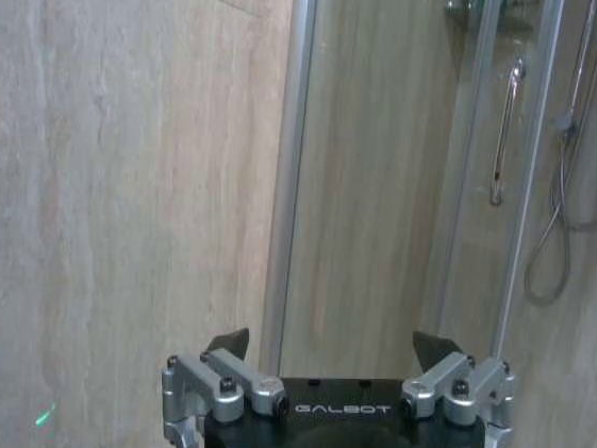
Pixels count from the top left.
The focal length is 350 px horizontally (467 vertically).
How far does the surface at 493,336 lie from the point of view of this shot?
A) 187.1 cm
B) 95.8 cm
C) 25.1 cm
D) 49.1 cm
D) 49.1 cm
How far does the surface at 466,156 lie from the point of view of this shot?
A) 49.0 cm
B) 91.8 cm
A) 49.0 cm
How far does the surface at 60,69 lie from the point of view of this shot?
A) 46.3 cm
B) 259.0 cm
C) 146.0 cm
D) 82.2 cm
A) 46.3 cm
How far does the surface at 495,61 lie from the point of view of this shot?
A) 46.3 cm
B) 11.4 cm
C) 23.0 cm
A) 46.3 cm
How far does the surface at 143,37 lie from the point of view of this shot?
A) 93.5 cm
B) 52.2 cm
B) 52.2 cm
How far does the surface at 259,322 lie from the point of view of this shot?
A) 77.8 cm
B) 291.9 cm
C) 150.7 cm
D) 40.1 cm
A) 77.8 cm
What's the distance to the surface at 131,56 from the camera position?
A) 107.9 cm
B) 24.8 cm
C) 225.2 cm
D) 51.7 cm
D) 51.7 cm
